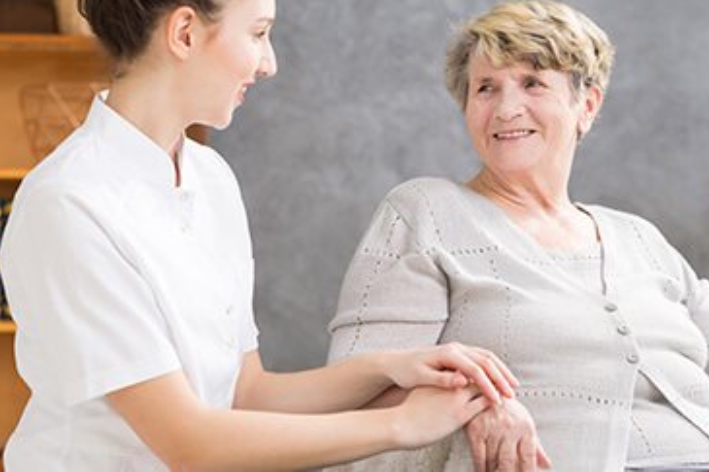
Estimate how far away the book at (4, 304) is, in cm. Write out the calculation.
Opposite edges: (7, 199), (5, 319)
Real span ≈ 33.4 cm
Span in the image = √((7 − 5)² + (319 − 199)²) = 120 px
Focal length ≈ 1120 px
Depth = focal length × real span / span in the image = 1120 × 33.4 / 120 = 311.7 cm
